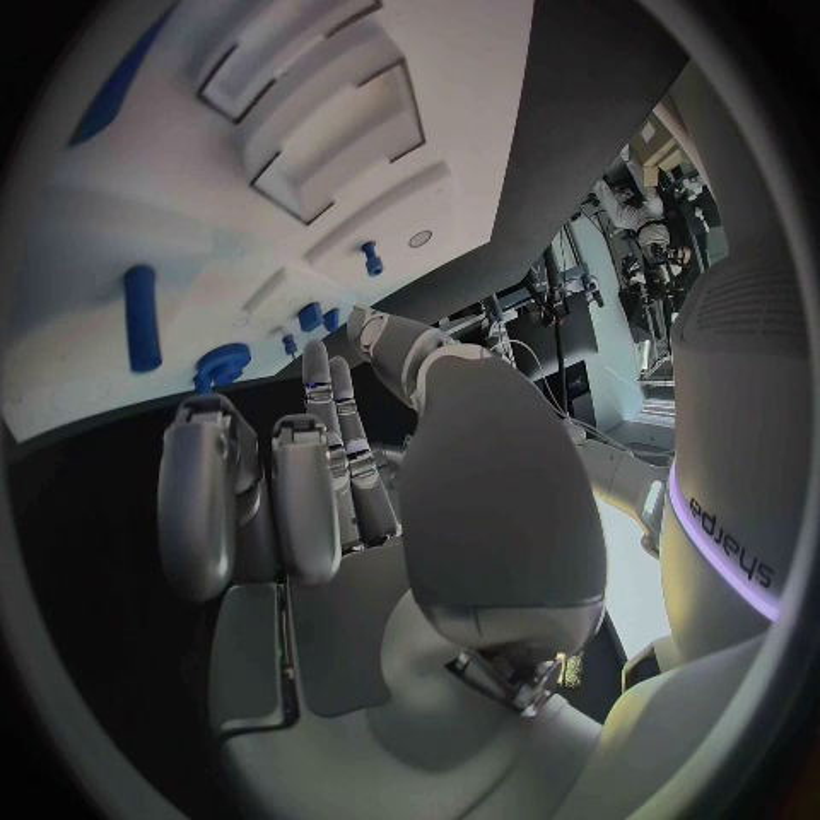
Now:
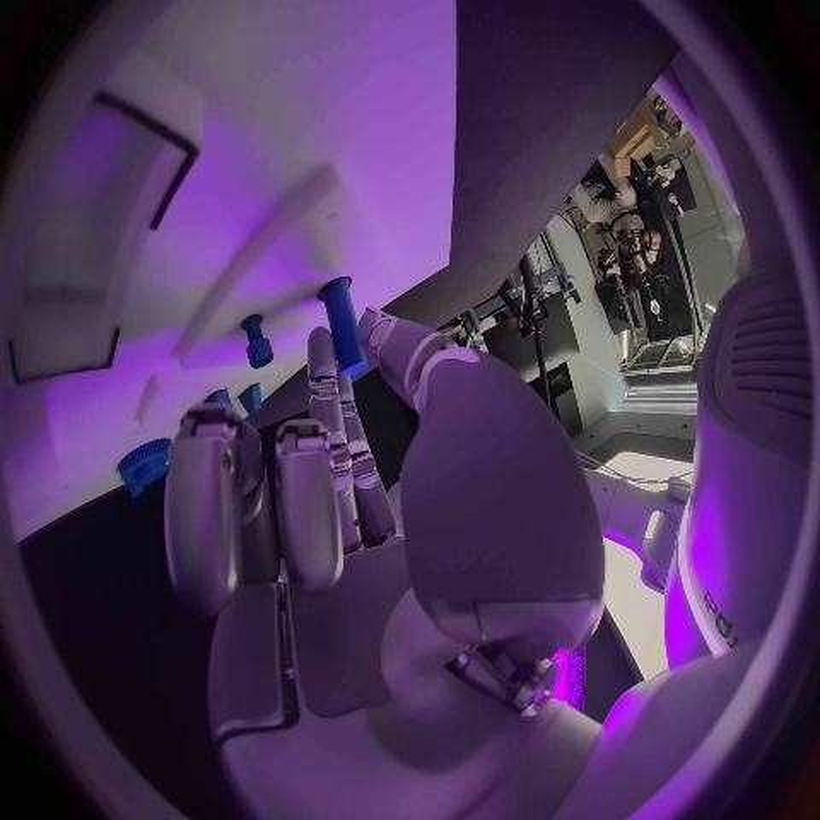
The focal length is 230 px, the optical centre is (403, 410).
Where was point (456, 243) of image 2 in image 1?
[497, 224]
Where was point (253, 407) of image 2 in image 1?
[333, 325]
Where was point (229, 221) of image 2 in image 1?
[390, 172]
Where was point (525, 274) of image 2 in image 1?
[549, 268]
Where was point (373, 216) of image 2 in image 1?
[456, 193]
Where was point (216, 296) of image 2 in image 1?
[360, 215]
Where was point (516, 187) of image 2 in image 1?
[544, 187]
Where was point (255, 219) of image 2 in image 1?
[401, 176]
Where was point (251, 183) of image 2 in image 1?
[410, 157]
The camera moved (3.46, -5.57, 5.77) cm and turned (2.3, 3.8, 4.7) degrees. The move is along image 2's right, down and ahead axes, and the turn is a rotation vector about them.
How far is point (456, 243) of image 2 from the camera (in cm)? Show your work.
Match in image 1: (497, 224)
Lens distortion: too large to triangulate
Depth ≈ 19.0 cm
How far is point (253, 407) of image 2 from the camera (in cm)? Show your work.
Match in image 1: (333, 325)
Lens distortion: too large to triangulate
Depth ≈ 17.8 cm
